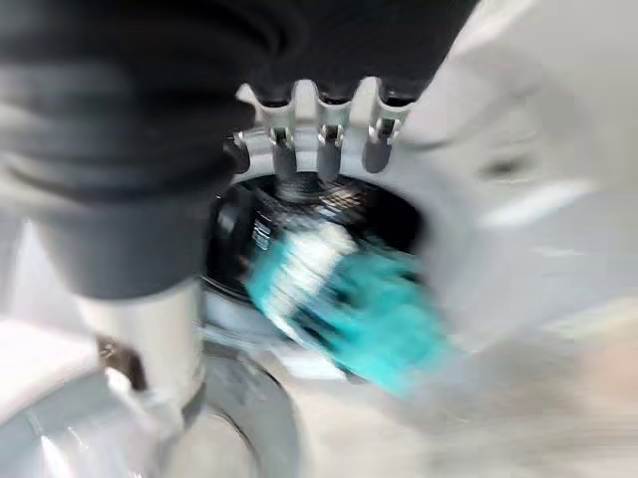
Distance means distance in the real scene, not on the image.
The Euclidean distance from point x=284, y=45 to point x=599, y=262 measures 0.32m.
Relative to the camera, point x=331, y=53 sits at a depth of 0.07m.
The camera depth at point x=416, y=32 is 0.06m.
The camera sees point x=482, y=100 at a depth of 0.17m.
